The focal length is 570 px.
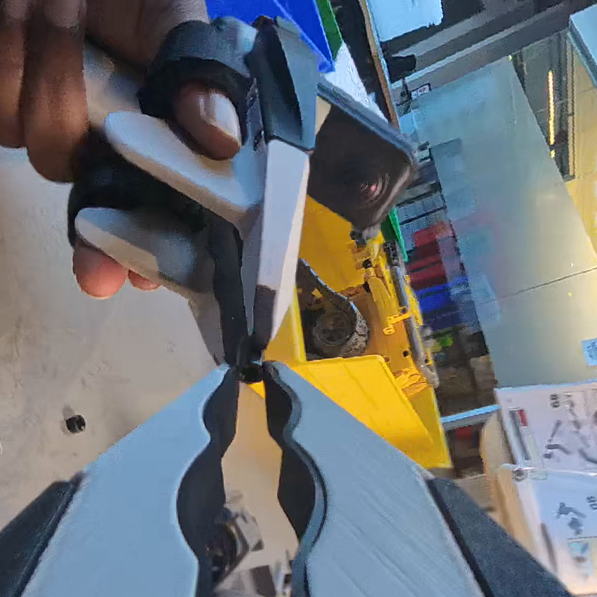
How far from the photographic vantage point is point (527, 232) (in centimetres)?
513.2

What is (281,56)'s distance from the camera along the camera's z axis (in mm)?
200

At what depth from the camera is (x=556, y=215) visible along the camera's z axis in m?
5.12

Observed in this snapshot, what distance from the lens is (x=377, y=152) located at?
0.925 ft

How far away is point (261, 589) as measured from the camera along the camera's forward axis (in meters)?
0.28

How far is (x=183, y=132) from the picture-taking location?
0.600 ft

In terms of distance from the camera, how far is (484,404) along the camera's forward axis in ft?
14.79

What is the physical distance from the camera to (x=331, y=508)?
8.5 cm

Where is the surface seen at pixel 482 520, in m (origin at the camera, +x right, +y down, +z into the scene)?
(0.028, 0.035, 0.084)

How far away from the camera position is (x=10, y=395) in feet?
0.67
